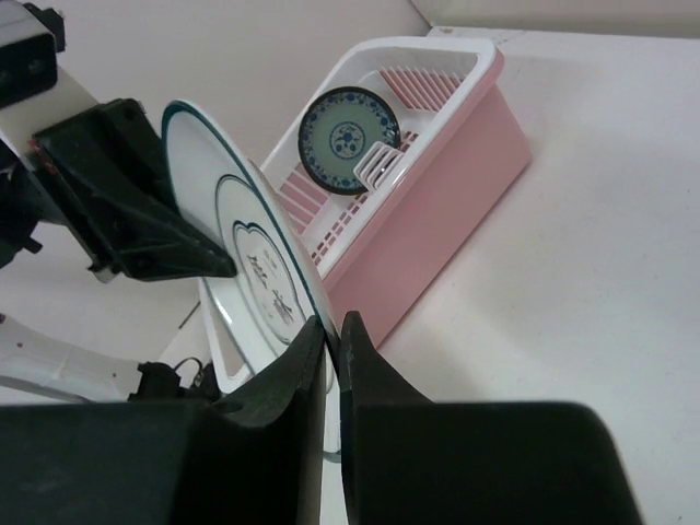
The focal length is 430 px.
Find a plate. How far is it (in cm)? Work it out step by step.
Position in the image: (348, 119)
Endpoints: (314, 180), (376, 95)
Size in the image = sqrt((376 - 314)^2 + (180 - 95)^2) = 105 px
True size ≈ 14.7 cm
Distance = focal length * true size / size in the image = 430 * 14.7 / 105 = 60.2 cm
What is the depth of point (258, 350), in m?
0.251
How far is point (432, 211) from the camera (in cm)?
43.9
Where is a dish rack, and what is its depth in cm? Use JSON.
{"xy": [377, 245], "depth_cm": 42.6}
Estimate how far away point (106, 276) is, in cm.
28.1
